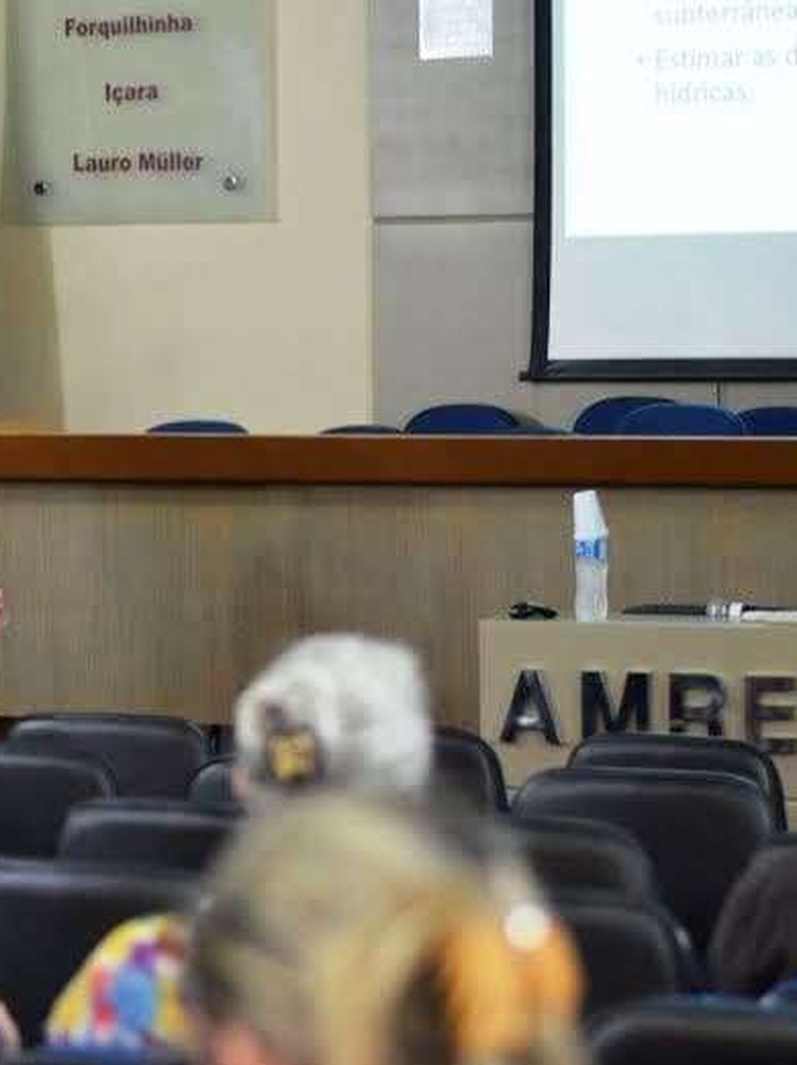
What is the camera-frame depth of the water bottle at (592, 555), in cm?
1140.4
